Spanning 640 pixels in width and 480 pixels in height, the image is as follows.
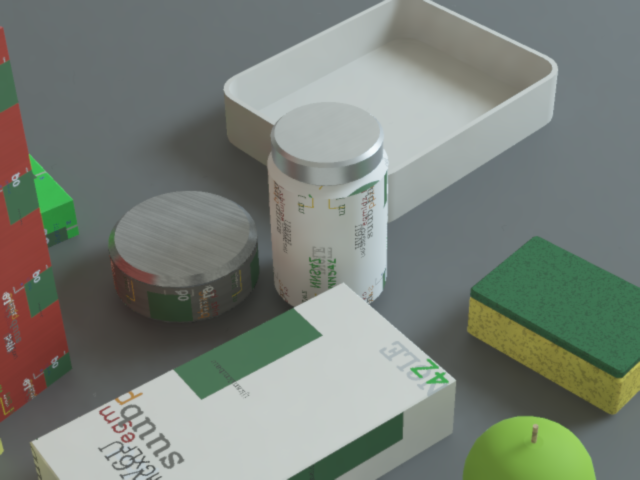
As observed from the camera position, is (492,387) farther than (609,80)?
No

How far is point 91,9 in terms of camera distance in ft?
3.279

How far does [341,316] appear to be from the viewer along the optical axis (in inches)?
26.25

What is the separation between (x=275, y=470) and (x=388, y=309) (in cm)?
16.6

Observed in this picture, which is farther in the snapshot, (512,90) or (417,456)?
(512,90)

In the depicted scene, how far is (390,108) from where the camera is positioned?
34.65 inches

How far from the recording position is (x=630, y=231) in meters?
0.778

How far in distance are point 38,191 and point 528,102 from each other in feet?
1.044

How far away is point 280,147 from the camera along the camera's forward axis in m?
0.667

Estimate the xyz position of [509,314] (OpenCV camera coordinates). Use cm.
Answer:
(10.0, 3.9, 67.8)

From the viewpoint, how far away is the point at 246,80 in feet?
2.816

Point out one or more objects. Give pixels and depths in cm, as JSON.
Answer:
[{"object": "sponge", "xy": [563, 321], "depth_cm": 67.0}, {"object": "jar", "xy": [328, 202], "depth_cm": 66.6}]

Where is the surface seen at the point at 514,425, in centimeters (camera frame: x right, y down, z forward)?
(8.9, 8.5, 58.8)

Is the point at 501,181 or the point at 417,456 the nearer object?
the point at 417,456

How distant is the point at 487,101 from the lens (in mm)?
884

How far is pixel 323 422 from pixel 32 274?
16.4 centimetres

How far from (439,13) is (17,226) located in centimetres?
41.0

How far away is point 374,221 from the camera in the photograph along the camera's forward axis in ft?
2.261
